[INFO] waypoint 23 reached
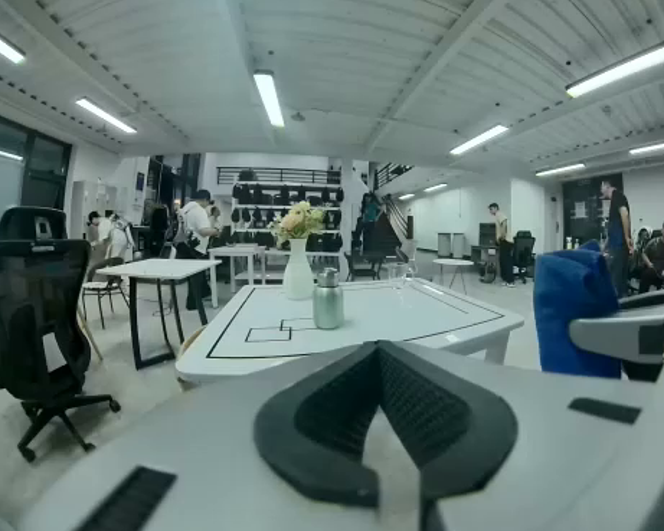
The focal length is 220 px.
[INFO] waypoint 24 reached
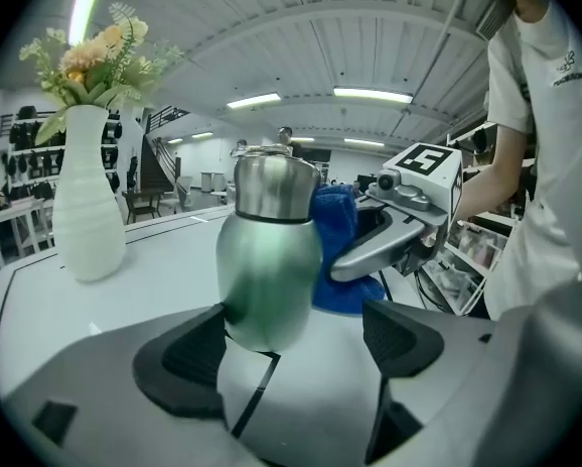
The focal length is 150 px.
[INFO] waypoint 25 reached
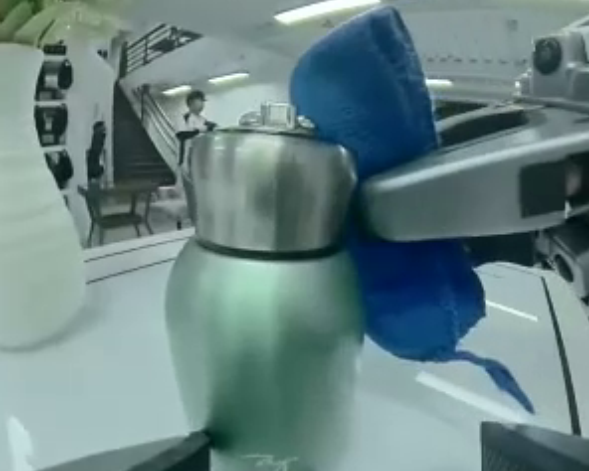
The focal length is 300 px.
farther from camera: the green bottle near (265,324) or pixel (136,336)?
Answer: Pixel (136,336)
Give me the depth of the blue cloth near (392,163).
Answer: 0.12 m
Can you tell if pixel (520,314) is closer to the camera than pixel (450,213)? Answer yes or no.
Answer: No
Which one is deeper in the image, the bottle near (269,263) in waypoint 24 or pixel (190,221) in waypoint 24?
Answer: Pixel (190,221) in waypoint 24
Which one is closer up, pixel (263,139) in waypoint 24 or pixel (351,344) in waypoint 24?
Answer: Pixel (351,344) in waypoint 24
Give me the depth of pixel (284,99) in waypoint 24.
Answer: 2.64 m
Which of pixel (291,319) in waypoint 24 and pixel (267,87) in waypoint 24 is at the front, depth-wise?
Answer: Pixel (291,319) in waypoint 24
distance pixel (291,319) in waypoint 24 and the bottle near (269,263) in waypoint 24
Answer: 0.04 m
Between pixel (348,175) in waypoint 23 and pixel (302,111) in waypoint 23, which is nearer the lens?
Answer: Pixel (302,111) in waypoint 23
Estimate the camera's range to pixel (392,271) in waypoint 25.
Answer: 0.13 m
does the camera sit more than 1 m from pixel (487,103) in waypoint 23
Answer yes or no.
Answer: Yes
